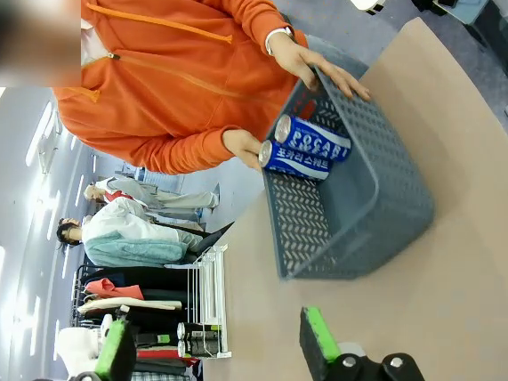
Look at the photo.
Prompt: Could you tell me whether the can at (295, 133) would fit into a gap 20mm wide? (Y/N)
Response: N

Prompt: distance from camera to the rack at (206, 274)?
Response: around 1317mm

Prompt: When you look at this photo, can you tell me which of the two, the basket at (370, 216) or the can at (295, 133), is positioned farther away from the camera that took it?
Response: the can

